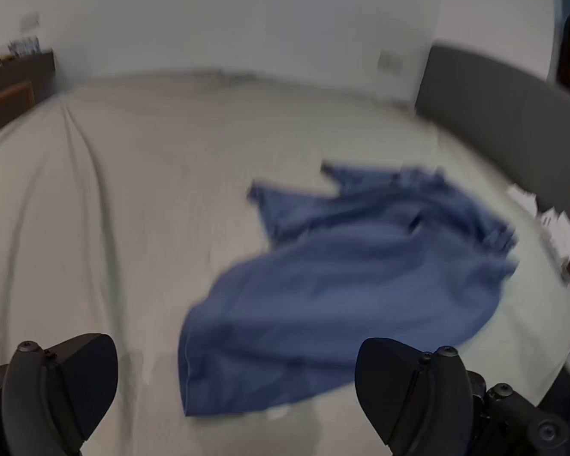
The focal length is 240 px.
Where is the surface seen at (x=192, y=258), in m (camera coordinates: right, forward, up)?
(-0.085, 0.215, -0.029)

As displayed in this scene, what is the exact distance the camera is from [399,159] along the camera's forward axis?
1.752ft

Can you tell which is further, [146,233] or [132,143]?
[132,143]

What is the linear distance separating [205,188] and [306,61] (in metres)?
1.200

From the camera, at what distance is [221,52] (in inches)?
39.87

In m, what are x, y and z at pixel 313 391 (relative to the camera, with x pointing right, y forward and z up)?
(0.025, 0.147, -0.113)

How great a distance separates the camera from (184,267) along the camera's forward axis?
206mm

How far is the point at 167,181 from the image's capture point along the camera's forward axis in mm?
296

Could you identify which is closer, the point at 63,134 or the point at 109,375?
the point at 109,375

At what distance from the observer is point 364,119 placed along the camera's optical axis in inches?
29.99

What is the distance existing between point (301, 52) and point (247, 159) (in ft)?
3.580

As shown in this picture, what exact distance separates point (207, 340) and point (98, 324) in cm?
8.9

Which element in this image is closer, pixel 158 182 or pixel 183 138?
pixel 158 182

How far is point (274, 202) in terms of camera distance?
0.984 feet

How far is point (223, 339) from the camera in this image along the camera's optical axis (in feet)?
0.503

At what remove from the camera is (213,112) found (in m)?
0.549

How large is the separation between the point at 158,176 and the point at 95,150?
0.171 metres

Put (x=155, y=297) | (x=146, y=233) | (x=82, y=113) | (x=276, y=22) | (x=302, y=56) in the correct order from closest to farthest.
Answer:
(x=155, y=297) → (x=146, y=233) → (x=82, y=113) → (x=276, y=22) → (x=302, y=56)

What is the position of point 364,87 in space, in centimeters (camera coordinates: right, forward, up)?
(50.4, 126.7, 81.6)

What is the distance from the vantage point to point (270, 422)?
0.418 feet

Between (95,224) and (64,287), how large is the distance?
0.085 meters

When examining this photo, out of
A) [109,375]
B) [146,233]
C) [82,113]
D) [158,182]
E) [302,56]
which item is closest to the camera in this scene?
[109,375]

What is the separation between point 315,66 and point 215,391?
143.0cm
